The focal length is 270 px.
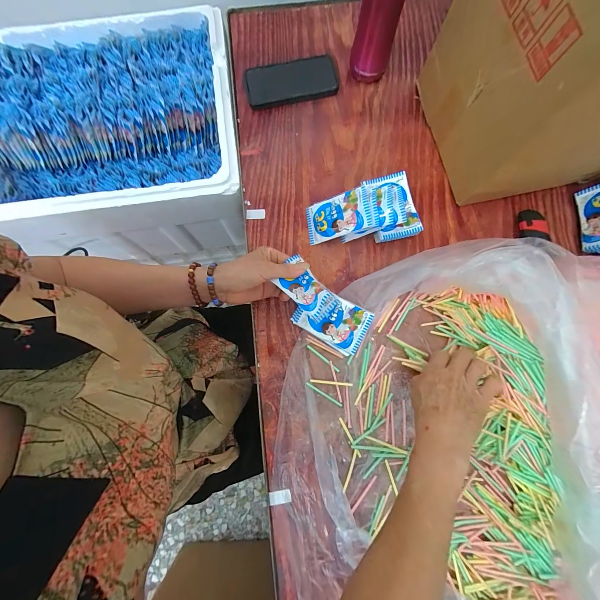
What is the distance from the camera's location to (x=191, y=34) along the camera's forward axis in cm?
53.6

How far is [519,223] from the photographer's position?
43.5cm

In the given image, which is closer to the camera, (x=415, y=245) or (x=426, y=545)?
(x=426, y=545)

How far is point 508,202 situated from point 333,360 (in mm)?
404

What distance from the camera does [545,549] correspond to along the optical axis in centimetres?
34.4

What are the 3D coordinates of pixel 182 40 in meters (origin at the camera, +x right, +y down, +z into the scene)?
(-0.237, -0.524, 0.539)

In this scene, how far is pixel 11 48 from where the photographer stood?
21.18 inches

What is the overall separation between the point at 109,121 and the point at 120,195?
0.213 metres

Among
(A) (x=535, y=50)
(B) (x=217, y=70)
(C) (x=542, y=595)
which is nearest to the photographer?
(A) (x=535, y=50)

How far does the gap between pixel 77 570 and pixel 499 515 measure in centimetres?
47.5

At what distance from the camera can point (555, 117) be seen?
28.9cm

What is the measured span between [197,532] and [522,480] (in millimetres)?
1029

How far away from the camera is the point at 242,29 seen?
0.526 meters

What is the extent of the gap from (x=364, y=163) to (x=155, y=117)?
42.0cm

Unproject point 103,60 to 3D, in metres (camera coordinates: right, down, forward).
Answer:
(-0.402, -0.491, 0.547)

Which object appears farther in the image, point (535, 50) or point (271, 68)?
point (271, 68)

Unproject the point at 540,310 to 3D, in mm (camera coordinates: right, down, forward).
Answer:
(270, 12, 301)

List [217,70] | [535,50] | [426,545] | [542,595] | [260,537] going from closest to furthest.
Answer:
1. [426,545]
2. [535,50]
3. [542,595]
4. [217,70]
5. [260,537]

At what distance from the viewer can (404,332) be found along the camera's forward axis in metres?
0.419

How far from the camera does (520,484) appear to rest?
14.68 inches

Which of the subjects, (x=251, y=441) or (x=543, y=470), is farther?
(x=251, y=441)

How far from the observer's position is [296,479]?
381mm

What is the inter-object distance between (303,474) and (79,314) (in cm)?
34.0
